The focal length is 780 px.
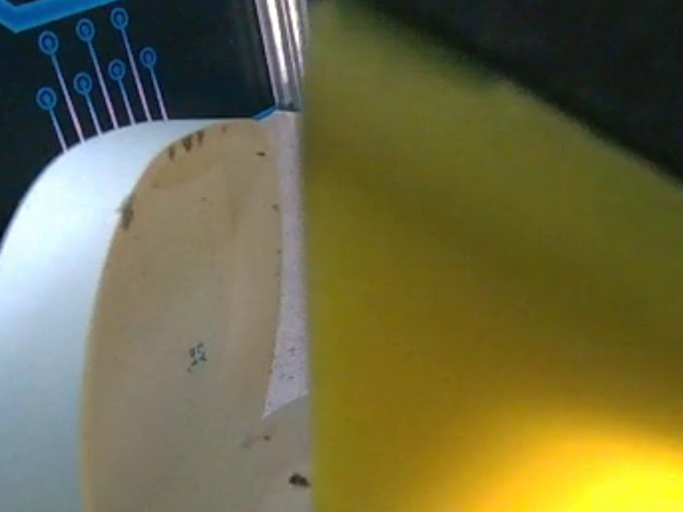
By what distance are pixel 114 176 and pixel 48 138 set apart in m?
0.636

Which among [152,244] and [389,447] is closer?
[389,447]

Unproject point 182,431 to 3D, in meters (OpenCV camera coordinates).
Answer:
(-0.014, 0.015, 0.069)

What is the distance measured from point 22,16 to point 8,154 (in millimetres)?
104

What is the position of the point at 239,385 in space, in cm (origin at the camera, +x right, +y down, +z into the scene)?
(-1.1, 1.4, 8.6)

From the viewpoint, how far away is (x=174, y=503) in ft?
0.217

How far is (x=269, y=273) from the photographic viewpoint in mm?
97

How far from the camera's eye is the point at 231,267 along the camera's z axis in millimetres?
83

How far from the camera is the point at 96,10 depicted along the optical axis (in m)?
0.666

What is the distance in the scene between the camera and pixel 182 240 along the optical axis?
2.68 inches

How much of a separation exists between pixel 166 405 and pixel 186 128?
2.4cm

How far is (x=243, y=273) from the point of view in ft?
0.287

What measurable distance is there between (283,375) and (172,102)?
0.407 m

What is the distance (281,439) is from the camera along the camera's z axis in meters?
0.081

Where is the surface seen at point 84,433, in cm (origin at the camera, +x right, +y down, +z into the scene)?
(-1.6, 1.1, 5.0)

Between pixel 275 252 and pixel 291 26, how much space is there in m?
0.758

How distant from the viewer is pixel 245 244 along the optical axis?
3.45 inches

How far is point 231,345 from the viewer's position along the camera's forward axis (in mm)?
84
